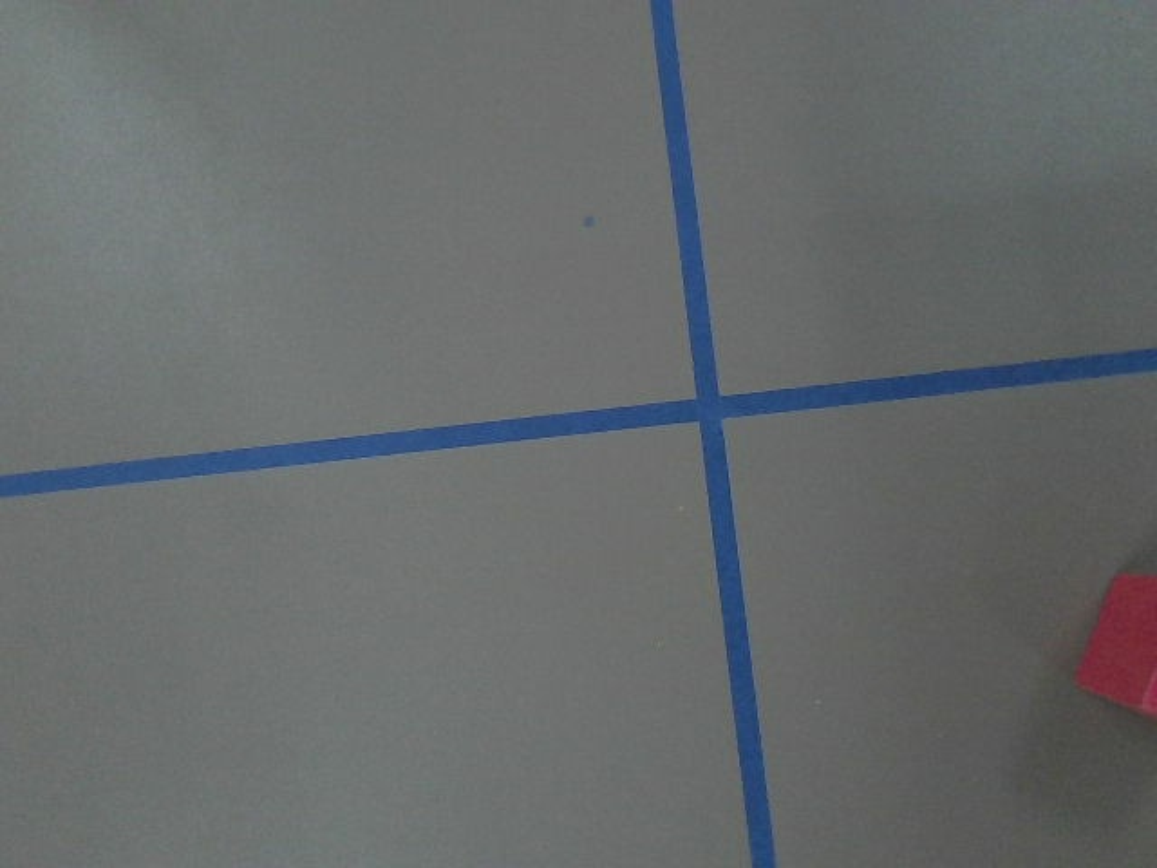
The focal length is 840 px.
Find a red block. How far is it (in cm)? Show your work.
Pixel: (1125, 646)
Edge pixels: (1116, 575), (1116, 704)
Apparent span = 704 - 575 = 129 px
Real span ≈ 5.5 cm
Depth = focal length * real span / apparent span = 840 * 5.5 / 129 = 35.8 cm
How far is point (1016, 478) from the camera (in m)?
0.361
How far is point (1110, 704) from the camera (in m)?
0.351
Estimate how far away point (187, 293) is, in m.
0.389
